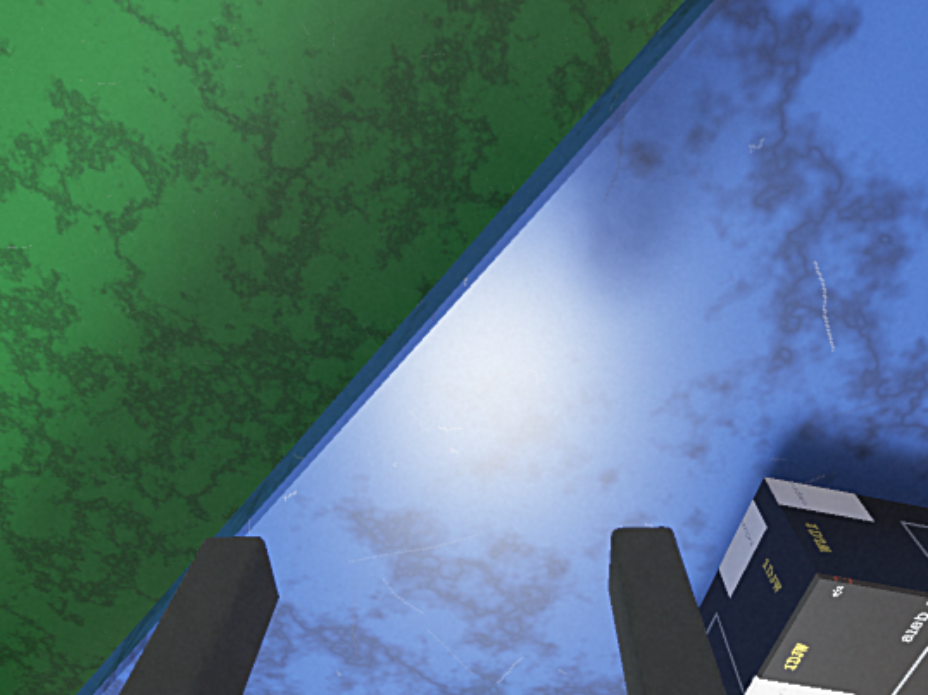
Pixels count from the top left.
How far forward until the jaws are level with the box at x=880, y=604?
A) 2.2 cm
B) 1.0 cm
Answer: A
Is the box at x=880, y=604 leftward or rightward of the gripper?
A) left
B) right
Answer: B
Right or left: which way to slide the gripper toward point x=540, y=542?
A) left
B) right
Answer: B
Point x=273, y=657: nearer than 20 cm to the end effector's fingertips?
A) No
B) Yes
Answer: B
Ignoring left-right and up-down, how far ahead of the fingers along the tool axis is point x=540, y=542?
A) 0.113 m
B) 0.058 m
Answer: B
